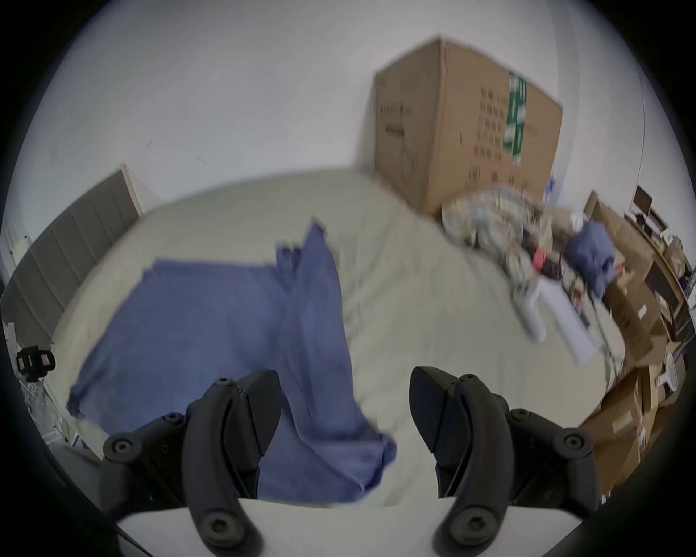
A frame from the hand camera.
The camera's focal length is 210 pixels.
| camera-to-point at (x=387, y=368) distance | 25.4 cm. |
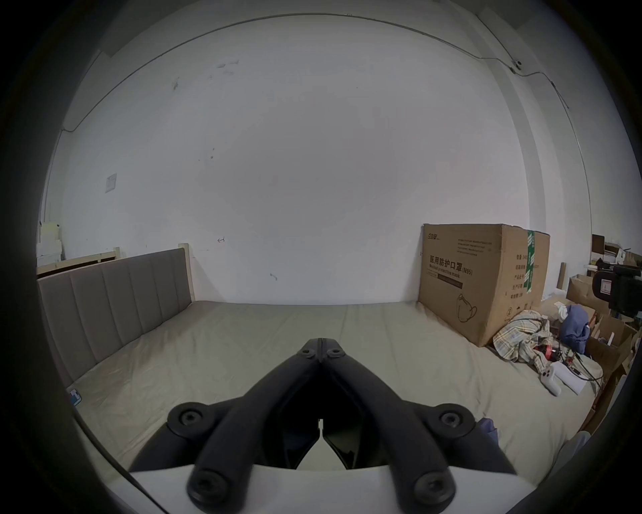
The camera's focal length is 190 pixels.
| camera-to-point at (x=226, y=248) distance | 107.7 cm. |
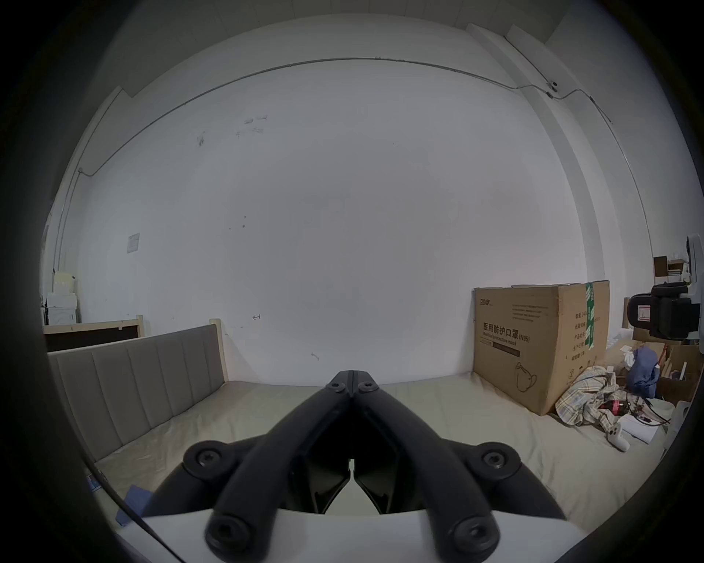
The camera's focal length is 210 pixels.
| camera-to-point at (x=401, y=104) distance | 115.8 cm. |
